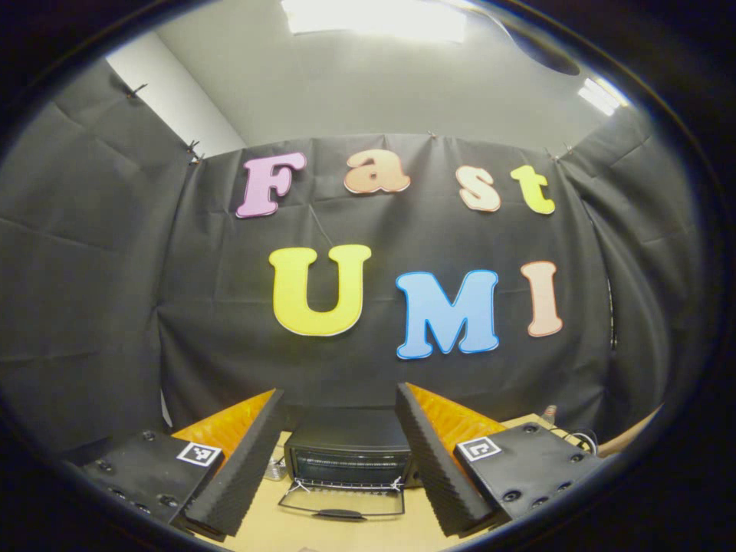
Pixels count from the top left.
please estimate depth for the spot at pixel 334,110 Answer: roughly 1810 mm
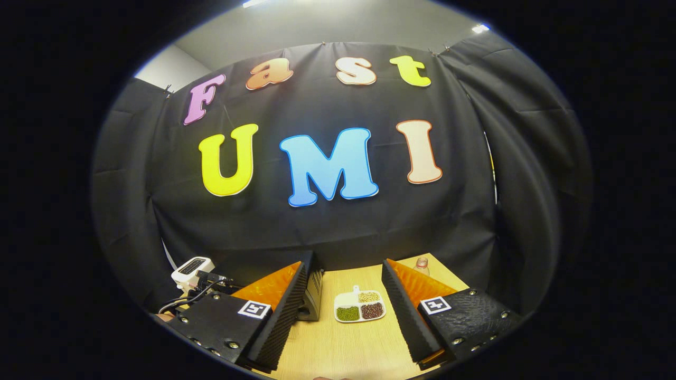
please estimate depth for the spot at pixel 327,91 Answer: roughly 572 mm
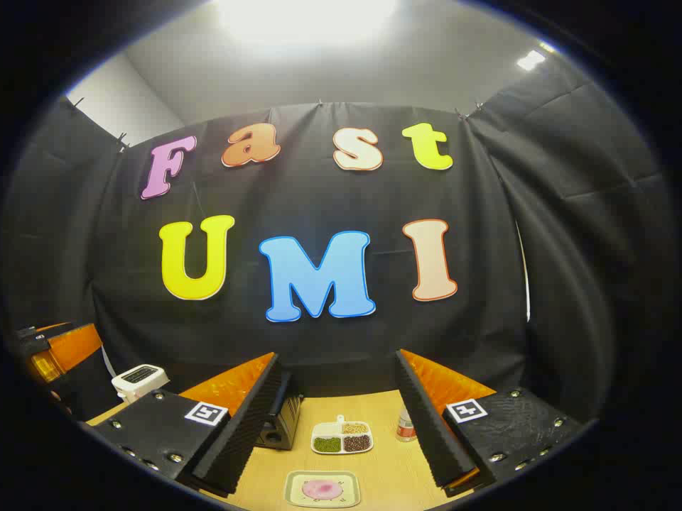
please estimate depth for the oven at 278,425 Answer: roughly 340 mm
